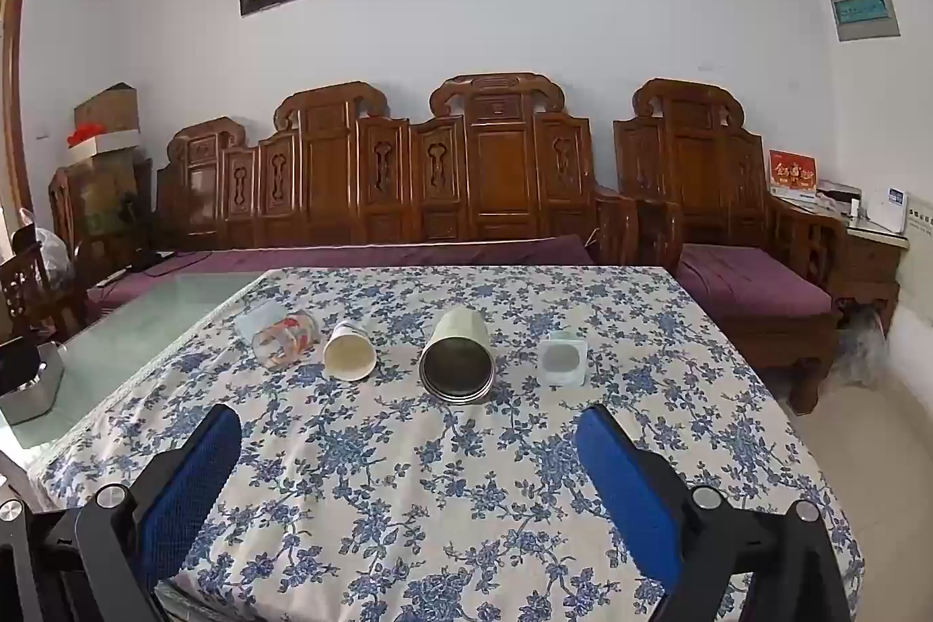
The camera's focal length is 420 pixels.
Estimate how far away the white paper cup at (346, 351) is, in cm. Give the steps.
Real size ≈ 7.2 cm
Endpoints: (328, 341), (374, 366)
Size in pixels = √((374 - 328)² + (366 - 341)²) = 52 px
Depth = focal length × real size / size in pixels = 420 × 7.2 / 52 = 58.2 cm
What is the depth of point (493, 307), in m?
0.742
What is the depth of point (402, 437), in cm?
44.8
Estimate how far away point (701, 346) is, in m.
0.530
